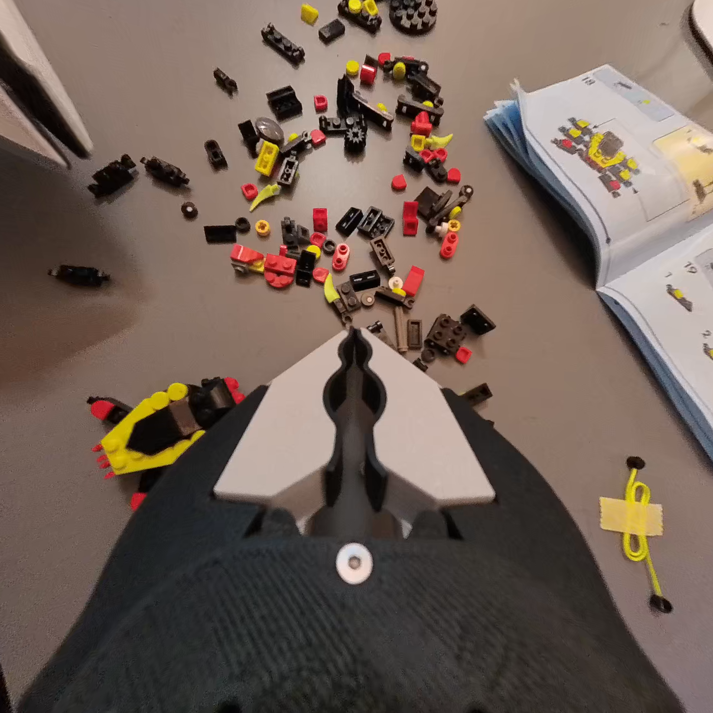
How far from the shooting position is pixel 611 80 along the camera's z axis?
19.3cm

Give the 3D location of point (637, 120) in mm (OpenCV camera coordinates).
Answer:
(169, -142, 180)

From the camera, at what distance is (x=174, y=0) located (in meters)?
0.187

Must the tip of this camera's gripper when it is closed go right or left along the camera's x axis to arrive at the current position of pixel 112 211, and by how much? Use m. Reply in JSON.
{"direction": "left", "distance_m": 0.134}

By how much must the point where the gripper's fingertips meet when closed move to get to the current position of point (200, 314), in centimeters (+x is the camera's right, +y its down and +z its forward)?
(-8.3, -0.8, 0.7)

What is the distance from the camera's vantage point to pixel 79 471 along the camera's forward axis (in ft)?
0.469

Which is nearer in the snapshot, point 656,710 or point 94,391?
point 656,710

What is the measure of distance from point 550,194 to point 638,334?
9.8cm

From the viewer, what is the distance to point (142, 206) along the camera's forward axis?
166mm

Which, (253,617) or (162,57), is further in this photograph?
(162,57)

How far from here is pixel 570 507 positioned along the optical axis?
6.20 inches

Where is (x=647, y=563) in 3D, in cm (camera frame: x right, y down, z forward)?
(15.1, 10.7, 15.5)

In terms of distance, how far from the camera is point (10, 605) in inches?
5.22

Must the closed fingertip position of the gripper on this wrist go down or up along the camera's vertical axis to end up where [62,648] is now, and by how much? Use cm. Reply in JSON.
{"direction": "down", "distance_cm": 5.7}

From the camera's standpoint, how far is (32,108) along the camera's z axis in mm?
108

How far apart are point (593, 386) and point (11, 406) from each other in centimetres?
30.2

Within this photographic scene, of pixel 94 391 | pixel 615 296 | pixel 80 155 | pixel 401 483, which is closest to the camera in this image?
pixel 401 483

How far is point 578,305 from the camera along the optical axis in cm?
17.6

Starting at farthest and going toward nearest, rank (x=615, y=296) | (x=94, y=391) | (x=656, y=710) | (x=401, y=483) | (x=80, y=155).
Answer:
(x=615, y=296) > (x=94, y=391) > (x=80, y=155) > (x=401, y=483) > (x=656, y=710)

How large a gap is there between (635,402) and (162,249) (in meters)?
0.277

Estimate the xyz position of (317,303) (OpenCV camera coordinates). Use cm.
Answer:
(-2.1, -2.9, 16.5)

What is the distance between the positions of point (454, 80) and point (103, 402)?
27.6 centimetres

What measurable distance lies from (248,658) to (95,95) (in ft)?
0.889

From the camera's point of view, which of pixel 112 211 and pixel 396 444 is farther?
pixel 112 211

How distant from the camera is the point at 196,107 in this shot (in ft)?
0.582

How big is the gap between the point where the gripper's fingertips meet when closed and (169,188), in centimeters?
13.4

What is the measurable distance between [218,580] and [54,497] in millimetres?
155
